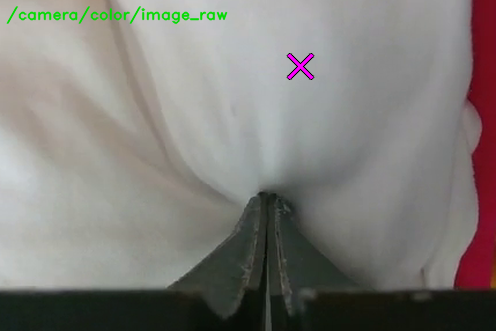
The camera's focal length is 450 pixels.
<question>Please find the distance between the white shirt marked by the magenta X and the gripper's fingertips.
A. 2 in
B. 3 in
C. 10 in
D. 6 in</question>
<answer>A</answer>
